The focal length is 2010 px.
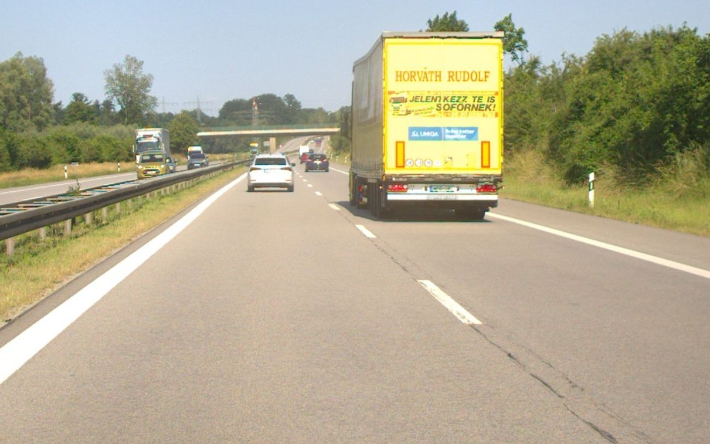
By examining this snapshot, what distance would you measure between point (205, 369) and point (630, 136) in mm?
57114

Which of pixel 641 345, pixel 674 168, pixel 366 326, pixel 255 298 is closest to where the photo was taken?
pixel 641 345

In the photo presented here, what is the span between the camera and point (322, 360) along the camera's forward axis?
14.4 meters

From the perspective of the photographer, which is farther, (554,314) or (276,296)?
(276,296)

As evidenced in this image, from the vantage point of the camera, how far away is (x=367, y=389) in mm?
12747

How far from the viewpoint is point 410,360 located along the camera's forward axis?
14.5m

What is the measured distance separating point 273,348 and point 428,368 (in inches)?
67.6

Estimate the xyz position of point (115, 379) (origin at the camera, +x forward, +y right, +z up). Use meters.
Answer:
(13.10, -1.57, -1.02)

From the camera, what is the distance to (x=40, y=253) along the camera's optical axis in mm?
26877

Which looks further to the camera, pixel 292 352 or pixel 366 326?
pixel 366 326

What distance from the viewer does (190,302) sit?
19.5 metres

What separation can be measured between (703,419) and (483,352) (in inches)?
145

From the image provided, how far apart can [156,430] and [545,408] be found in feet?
7.86

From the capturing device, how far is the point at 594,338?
16303 mm

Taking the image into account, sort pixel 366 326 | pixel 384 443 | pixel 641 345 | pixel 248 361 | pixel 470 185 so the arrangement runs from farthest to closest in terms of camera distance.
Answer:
pixel 470 185, pixel 366 326, pixel 641 345, pixel 248 361, pixel 384 443

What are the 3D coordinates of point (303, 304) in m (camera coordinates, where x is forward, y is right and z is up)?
(19.53, -0.50, -0.79)

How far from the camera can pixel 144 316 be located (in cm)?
1796

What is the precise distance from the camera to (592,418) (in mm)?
11536

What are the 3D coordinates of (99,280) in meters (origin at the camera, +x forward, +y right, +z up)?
(22.61, -2.88, -0.66)

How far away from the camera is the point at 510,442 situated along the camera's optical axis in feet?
34.6

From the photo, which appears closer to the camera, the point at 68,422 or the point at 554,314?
the point at 68,422

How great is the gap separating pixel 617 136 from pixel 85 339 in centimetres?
5652

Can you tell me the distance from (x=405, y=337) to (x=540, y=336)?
3.63ft
